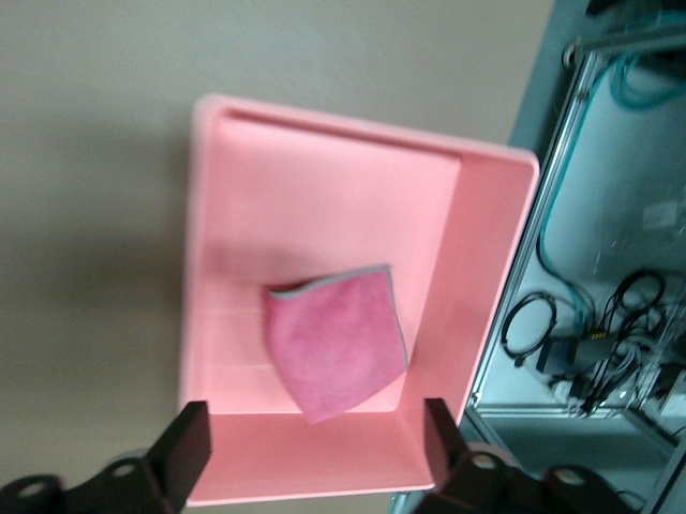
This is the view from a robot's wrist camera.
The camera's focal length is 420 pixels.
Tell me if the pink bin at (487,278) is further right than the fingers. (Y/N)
Y.
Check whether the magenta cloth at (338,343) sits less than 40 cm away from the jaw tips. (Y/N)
Y.
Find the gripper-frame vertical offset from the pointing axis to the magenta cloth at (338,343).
Shift 4.8 cm down.
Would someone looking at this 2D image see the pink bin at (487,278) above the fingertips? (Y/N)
Y.
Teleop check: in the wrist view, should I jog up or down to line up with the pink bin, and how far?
That's 2.0 cm up, gripper frame.
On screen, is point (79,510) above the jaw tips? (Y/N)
N.
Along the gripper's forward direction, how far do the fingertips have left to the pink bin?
I'd say 19.5 cm.
